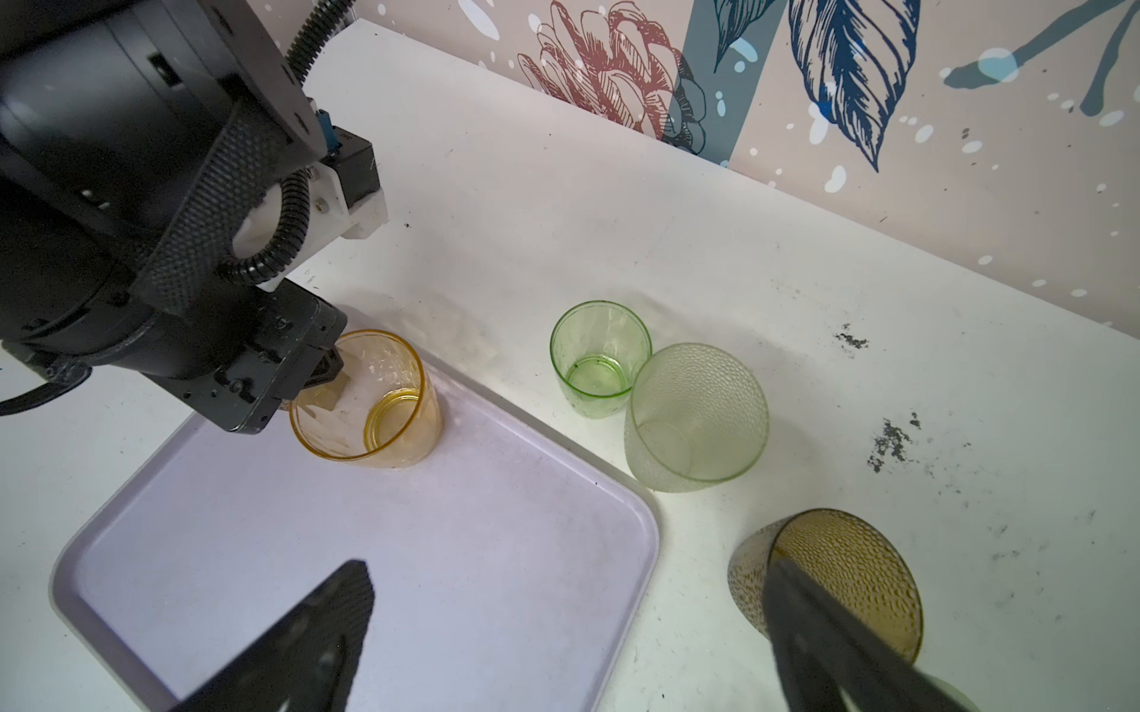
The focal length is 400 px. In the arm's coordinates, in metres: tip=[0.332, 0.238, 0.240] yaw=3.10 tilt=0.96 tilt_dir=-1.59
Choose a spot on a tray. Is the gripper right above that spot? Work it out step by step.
Tray: pixel (504, 542)
Going straight down, the gripper lands at: (572, 577)
Gap right in the picture ≈ -0.050 m
Gap up in the picture ≈ 0.023 m
Picture right, in the arm's axes = (cos(yaw), sin(yaw)) = (cos(3.10), sin(3.10)) = (-0.999, 0.042)
Picture up, in the arm's axes = (-sin(yaw), cos(yaw)) = (-0.042, -0.999)
Move = gap right × picture right + gap up × picture up = -0.050 × (-0.999, 0.042) + 0.023 × (-0.042, -0.999) = (0.049, -0.025) m
Target = tip + move = (0.332, 0.238) + (0.049, -0.025) = (0.381, 0.213) m
Length of the move = √(0.049² + (-0.025)²) = 0.055 m
Lined up (within 0.02 m)? 0.055 ≥ 0.02, so no
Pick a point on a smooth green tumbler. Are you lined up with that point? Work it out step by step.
Smooth green tumbler: pixel (599, 339)
Going straight down, the gripper lands at: (572, 577)
Gap right in the picture ≈ 0.026 m
Gap up in the picture ≈ 0.172 m
Picture right, in the arm's axes = (cos(yaw), sin(yaw)) = (cos(3.10), sin(3.10)) = (-0.999, 0.042)
Picture up, in the arm's axes = (-sin(yaw), cos(yaw)) = (-0.042, -0.999)
Move = gap right × picture right + gap up × picture up = 0.026 × (-0.999, 0.042) + 0.172 × (-0.042, -0.999) = (-0.033, -0.171) m
Target = tip + move = (0.332, 0.238) + (-0.033, -0.171) = (0.299, 0.067) m
Length of the move = √((-0.033)² + (-0.171)²) = 0.174 m
Lined up (within 0.02 m)? 0.174 ≥ 0.02, so no
